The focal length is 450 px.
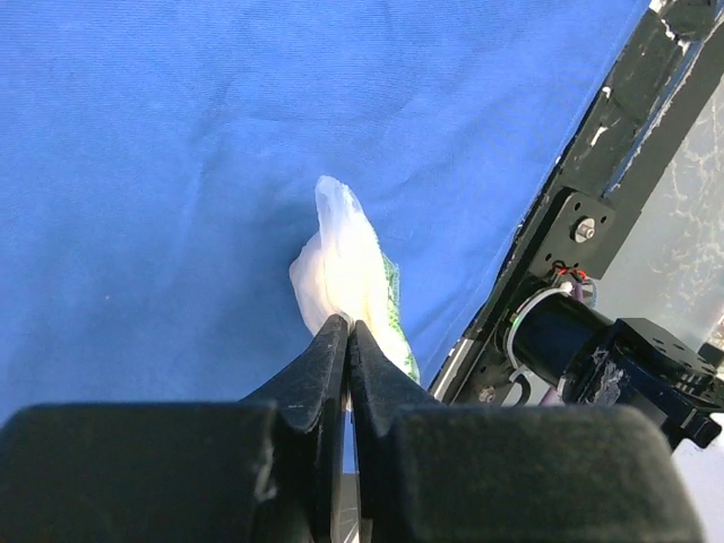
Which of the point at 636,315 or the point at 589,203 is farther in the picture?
the point at 636,315

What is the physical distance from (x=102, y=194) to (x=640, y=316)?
1.665 feet

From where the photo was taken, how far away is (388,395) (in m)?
0.084

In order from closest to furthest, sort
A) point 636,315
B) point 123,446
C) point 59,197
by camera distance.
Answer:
point 123,446, point 59,197, point 636,315

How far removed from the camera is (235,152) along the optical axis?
17.7 cm

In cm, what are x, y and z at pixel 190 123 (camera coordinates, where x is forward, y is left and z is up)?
(16.4, 6.1, 5.6)

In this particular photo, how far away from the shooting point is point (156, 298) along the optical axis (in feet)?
0.616

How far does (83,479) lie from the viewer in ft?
0.099

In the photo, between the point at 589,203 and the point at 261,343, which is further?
the point at 589,203

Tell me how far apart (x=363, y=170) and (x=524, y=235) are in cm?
15.7

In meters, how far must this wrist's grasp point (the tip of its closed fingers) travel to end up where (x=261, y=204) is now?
0.075

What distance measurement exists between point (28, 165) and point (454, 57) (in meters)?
0.177

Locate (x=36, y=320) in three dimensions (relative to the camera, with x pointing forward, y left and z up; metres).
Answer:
(0.169, 0.122, -0.018)

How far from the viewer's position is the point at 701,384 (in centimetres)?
22.7

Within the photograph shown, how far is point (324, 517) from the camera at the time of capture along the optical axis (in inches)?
2.70

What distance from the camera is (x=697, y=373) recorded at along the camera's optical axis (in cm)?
23.3

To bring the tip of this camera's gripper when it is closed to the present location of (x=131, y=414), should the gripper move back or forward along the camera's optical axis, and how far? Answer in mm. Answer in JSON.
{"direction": "back", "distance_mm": 116}

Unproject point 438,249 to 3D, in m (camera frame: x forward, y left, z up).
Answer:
(0.255, -0.049, 0.014)

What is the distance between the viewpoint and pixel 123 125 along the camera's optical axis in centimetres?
15.4

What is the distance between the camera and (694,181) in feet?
1.259

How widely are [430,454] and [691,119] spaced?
415 millimetres

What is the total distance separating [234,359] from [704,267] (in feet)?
1.738

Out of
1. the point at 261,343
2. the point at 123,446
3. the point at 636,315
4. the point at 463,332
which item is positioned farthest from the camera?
the point at 636,315

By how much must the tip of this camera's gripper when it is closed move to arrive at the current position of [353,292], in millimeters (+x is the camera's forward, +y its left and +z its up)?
(1, -2, 13)

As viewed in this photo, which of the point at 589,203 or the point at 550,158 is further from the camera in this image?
the point at 589,203

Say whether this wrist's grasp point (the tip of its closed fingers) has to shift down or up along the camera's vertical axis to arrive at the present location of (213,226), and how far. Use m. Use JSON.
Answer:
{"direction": "up", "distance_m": 0.039}

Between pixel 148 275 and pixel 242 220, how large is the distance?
4.5 cm
